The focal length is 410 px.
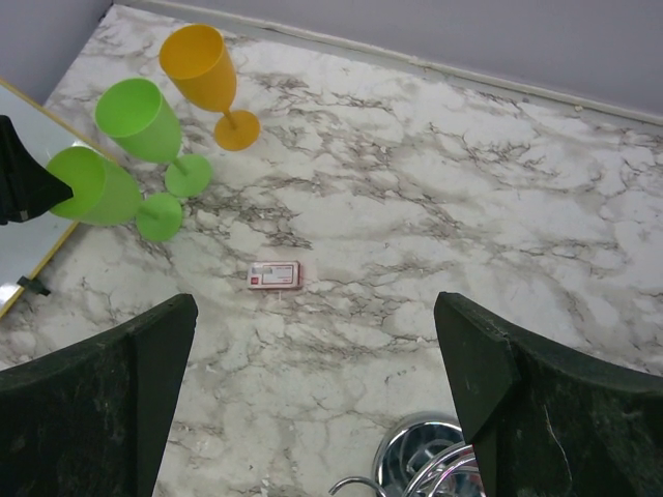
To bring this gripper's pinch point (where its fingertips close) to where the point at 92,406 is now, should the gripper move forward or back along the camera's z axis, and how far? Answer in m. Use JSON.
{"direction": "back", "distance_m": 0.066}

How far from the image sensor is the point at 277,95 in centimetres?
65.8

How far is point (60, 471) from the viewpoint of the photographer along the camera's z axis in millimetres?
73

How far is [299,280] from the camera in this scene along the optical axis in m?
0.556

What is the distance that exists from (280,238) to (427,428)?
30.8cm

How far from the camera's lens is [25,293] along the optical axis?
0.591 metres

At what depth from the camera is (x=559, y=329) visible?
50.4 centimetres

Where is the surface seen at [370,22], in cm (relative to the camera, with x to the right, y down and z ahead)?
(5.8, -35.8, 63.5)

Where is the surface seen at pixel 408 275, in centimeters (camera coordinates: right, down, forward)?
(10.0, 3.4, 54.4)

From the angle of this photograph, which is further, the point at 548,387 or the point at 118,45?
the point at 118,45

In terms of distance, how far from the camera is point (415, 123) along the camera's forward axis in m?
0.617

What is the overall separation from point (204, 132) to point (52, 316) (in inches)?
13.88

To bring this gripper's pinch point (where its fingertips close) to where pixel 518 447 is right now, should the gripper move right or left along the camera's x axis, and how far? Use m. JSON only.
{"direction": "right", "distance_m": 0.046}

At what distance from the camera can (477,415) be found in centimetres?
10.9

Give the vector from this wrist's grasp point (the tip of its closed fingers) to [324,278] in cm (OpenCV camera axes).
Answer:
(-0.5, 1.9, 40.6)

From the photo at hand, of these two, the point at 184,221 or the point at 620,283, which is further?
the point at 184,221

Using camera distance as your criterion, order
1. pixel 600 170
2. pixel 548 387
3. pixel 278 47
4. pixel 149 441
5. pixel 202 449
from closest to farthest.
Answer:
pixel 548 387, pixel 149 441, pixel 202 449, pixel 600 170, pixel 278 47

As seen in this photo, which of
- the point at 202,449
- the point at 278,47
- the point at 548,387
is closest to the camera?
the point at 548,387

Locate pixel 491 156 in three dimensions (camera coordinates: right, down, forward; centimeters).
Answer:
(22.9, -13.5, 58.8)

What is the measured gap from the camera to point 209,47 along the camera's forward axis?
49.8cm

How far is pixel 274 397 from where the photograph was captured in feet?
1.681

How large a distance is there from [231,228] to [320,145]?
0.601ft

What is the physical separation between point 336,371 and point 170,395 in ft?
1.343

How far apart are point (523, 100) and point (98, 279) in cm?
68.4

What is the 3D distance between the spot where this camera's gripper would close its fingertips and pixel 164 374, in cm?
5.5

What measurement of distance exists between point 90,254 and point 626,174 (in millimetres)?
776
